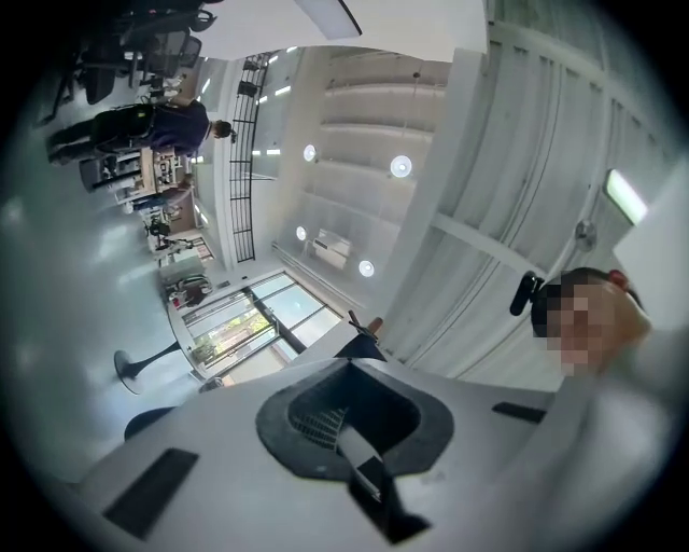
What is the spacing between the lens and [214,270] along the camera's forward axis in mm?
5290

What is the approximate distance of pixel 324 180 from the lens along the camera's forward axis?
19.146 ft

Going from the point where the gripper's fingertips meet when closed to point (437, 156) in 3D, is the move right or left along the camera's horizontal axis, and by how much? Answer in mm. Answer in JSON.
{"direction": "right", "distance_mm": 657}

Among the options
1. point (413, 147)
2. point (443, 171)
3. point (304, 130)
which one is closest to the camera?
point (443, 171)

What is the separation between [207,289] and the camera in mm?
4406

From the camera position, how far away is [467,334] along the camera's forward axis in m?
1.541

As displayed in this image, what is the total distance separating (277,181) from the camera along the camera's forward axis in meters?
5.596

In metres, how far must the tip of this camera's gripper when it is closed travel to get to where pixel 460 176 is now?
1.575

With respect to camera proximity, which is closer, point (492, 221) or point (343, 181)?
point (492, 221)

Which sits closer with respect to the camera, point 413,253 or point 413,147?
point 413,253

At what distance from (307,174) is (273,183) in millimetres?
1491

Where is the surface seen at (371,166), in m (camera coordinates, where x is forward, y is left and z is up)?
(4.802, -0.777, 3.774)

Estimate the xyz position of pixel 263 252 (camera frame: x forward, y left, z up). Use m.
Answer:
(6.726, 3.831, 1.156)

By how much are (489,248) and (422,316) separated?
3.552 feet

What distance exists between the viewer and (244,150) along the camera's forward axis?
4191mm

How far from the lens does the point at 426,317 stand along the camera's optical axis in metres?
1.798

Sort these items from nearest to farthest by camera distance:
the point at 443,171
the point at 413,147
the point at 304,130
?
the point at 443,171 → the point at 413,147 → the point at 304,130

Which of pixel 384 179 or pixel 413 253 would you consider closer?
pixel 413 253

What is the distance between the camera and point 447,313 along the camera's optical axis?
1622 millimetres

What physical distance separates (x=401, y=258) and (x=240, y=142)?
6.554 meters

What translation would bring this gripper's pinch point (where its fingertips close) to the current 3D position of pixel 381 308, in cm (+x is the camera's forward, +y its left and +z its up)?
(170.6, -36.7, -29.3)

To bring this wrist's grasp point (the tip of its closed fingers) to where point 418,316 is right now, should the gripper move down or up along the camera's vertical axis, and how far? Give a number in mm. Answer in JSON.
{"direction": "down", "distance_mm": 409}

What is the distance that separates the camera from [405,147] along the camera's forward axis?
4037 millimetres

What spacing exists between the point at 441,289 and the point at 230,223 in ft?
21.485

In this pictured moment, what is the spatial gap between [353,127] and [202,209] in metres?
6.828

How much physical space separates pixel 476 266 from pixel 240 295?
248.82 inches

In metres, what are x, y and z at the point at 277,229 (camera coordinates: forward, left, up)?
(6.802, 3.228, 2.235)
